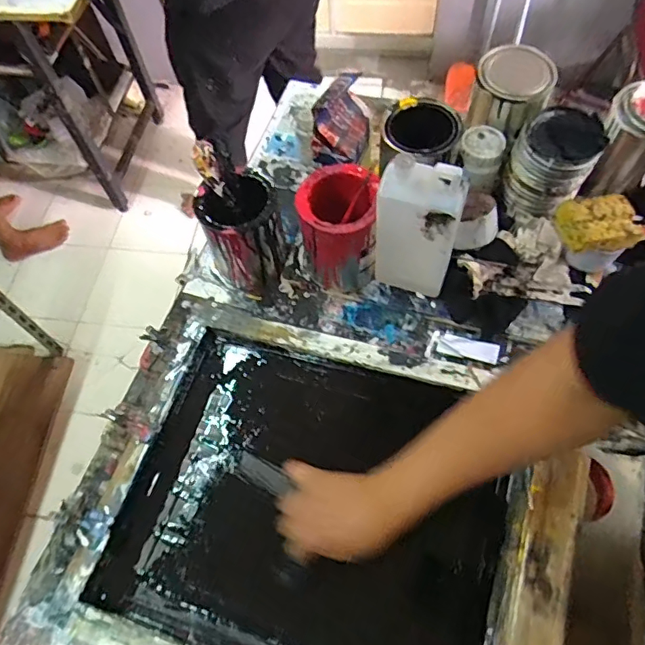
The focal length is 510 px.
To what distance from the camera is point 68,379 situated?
1.689 metres

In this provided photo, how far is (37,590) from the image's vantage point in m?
0.610

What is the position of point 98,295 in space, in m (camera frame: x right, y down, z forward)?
(-0.797, -0.097, 1.823)

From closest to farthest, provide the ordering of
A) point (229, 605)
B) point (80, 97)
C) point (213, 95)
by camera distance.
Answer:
point (229, 605) → point (213, 95) → point (80, 97)

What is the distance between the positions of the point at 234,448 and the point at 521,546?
35.0 centimetres

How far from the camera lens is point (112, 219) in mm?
2025

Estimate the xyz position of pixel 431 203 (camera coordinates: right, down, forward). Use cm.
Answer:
(12.0, -13.2, 56.9)

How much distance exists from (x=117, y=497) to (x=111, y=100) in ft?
5.880

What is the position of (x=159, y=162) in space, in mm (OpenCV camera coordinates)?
(-694, -683, 2191)

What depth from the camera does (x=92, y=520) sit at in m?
0.606

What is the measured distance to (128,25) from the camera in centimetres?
181.9

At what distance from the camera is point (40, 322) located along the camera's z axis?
5.637 feet

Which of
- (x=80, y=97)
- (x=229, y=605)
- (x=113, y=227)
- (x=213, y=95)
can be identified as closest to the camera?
(x=229, y=605)

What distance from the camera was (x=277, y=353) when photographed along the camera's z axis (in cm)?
70.4

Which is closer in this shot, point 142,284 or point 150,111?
point 142,284

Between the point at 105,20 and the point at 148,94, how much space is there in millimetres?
318

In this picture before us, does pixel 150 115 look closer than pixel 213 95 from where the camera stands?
No

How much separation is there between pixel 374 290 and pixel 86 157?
1.407 meters

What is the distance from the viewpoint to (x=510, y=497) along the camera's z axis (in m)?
0.563

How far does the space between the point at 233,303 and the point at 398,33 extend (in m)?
1.959

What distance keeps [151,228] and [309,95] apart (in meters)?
1.242

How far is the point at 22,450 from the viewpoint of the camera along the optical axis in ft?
5.372

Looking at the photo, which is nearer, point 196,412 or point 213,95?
point 196,412
